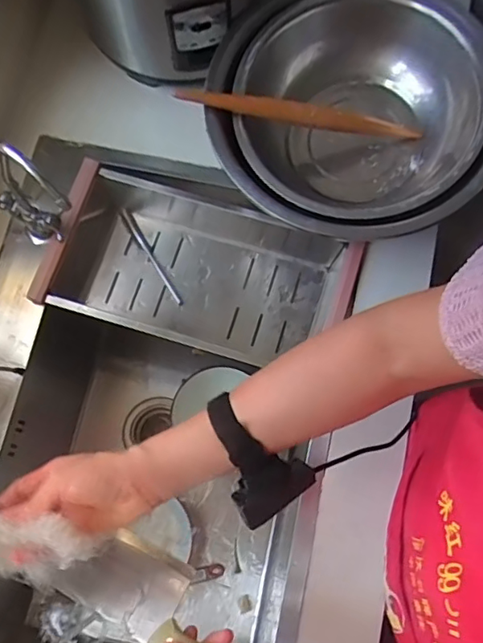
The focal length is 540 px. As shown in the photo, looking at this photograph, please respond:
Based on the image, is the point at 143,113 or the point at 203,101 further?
the point at 143,113

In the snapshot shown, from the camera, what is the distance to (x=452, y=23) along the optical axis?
2.155ft

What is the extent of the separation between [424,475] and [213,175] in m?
0.47

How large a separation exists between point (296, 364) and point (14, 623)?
1.852 ft

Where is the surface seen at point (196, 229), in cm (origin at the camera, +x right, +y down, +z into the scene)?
(-6.2, -12.6, 77.7)

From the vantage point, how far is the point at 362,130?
70.2 centimetres

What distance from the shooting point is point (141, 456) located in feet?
1.46

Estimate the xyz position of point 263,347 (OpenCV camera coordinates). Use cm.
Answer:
(3.0, 3.7, 71.9)

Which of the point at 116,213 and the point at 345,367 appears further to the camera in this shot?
the point at 116,213

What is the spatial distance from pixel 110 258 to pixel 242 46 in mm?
319

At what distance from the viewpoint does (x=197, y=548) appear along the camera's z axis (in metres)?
0.77

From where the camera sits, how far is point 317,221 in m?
0.60

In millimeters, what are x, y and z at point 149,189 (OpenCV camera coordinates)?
(-120, -173, 741)

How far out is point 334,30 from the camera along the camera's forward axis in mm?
683

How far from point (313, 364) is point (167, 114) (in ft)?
1.75

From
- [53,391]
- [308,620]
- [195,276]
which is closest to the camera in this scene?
[308,620]

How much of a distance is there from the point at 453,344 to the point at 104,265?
1.848 ft

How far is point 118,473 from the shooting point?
1.457 ft

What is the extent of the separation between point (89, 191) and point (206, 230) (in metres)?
0.16

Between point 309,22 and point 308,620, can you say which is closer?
point 308,620

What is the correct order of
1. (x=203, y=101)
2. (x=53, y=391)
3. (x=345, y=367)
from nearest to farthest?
(x=345, y=367)
(x=203, y=101)
(x=53, y=391)

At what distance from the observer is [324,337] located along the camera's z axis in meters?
0.42

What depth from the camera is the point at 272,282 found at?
763 millimetres
